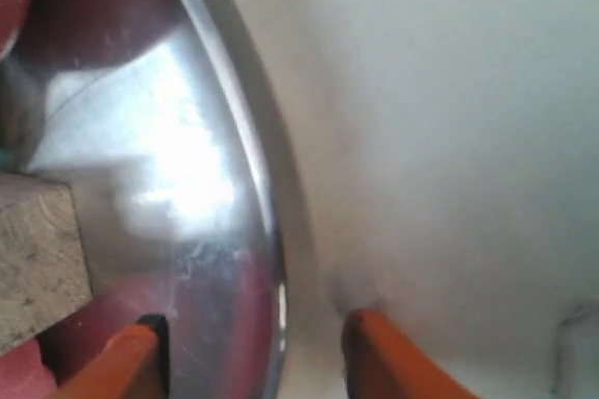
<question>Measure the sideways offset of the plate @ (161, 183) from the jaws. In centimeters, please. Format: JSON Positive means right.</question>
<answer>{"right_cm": -2.9}</answer>
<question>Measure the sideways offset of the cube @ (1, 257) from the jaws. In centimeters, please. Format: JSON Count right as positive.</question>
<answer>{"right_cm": -8.0}</answer>
